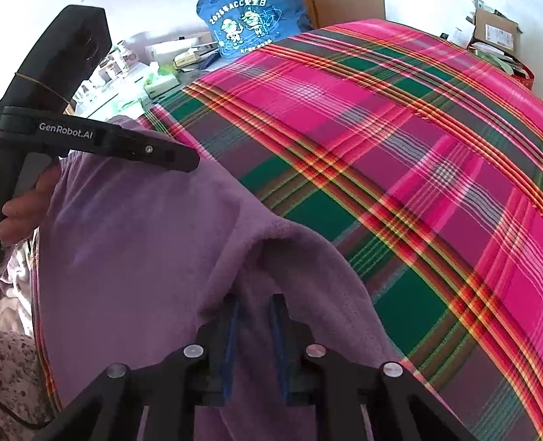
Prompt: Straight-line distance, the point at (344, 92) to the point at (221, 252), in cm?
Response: approx 19.3 cm

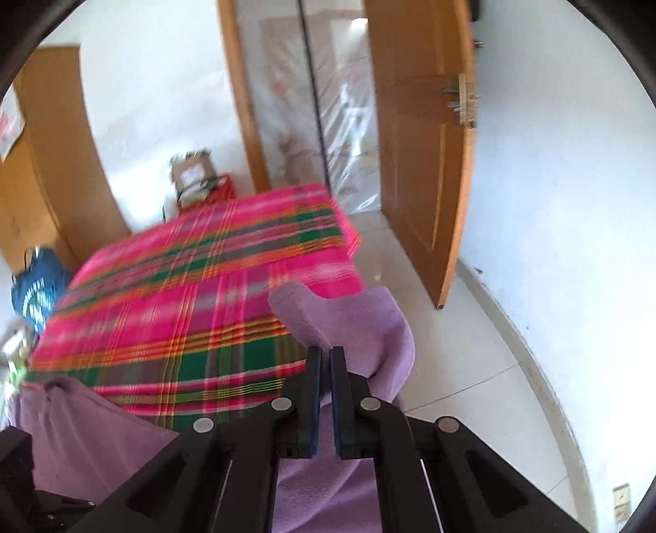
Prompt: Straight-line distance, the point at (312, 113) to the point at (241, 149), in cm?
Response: approx 56.1 cm

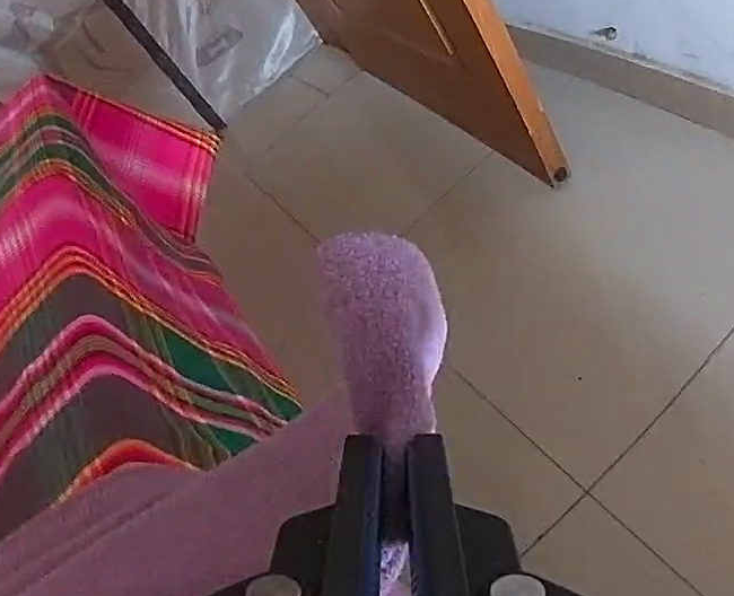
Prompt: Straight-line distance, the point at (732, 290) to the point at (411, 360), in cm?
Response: approx 89.7 cm

